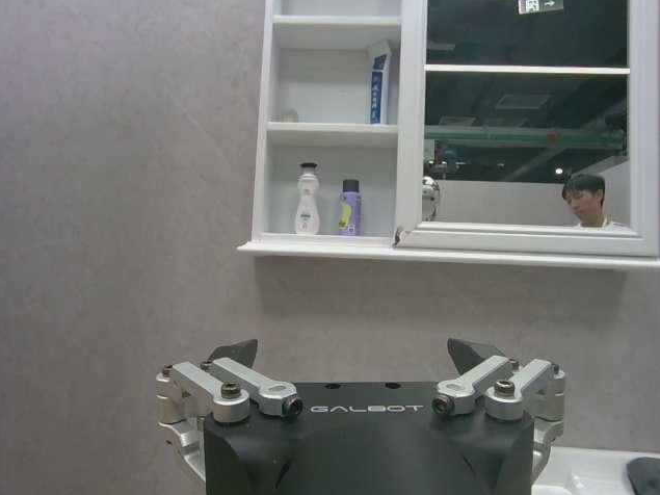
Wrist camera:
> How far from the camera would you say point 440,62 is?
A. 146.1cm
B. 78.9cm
B. 78.9cm
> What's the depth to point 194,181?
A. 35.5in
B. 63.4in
A. 35.5in
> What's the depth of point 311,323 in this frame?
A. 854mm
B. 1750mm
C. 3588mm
A. 854mm
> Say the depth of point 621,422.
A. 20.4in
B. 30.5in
B. 30.5in
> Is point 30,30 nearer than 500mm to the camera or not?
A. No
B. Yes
A. No
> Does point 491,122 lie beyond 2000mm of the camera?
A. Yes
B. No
B. No
